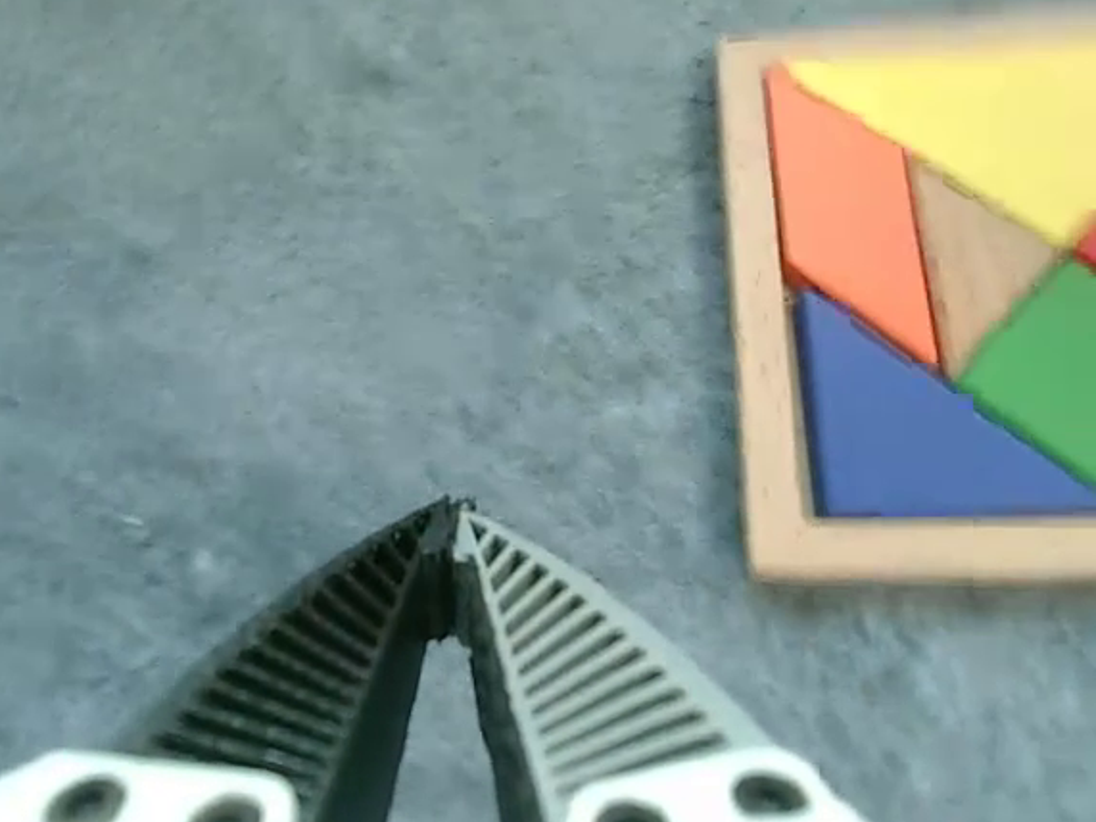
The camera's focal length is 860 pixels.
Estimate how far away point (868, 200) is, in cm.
17.6
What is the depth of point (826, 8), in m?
0.204
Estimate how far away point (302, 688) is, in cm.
9.1
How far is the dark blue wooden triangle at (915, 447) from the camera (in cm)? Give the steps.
Real size: about 2.9 cm
Opposite edges: (867, 515), (955, 392)
Size in the image = sqrt((955 - 867)^2 + (515 - 392)^2) = 151 px
Depth = focal length * real size / size in the image = 860 * 2.9 / 151 = 16.5 cm
